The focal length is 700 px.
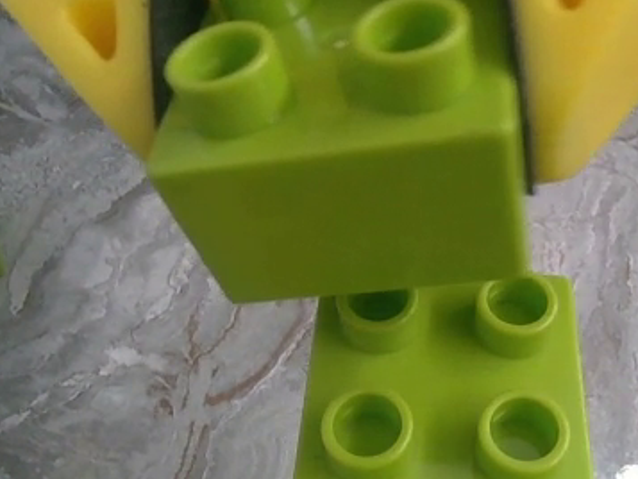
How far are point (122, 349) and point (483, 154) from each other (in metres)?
0.17

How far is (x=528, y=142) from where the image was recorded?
6.0 centimetres

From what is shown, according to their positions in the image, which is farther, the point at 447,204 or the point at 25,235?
the point at 25,235

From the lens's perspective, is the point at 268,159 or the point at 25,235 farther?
the point at 25,235

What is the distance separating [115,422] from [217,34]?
152mm

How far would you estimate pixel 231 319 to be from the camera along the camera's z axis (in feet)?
0.72

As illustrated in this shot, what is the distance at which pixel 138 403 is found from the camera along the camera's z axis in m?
0.20

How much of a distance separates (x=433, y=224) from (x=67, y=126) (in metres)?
0.23

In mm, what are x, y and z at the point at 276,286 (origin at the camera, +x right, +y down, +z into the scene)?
(-4, 5, 71)

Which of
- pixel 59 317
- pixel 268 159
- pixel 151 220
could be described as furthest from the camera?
pixel 151 220

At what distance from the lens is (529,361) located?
7.5 cm

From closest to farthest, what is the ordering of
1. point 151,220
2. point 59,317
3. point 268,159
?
1. point 268,159
2. point 59,317
3. point 151,220

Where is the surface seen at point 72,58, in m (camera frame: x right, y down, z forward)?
(-0.023, -0.017, 0.072)

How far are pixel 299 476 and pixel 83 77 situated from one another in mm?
44

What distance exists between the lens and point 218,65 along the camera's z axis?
6.5 cm

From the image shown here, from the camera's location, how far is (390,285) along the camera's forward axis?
0.07 meters

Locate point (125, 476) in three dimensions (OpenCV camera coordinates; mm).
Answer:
(-49, 61, 183)

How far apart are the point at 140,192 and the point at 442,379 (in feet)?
0.62

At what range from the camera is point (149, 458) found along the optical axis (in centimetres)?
18.7

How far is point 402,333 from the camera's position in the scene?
77 millimetres

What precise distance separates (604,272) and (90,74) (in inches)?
8.94

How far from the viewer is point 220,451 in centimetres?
19.1

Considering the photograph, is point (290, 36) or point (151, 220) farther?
point (151, 220)
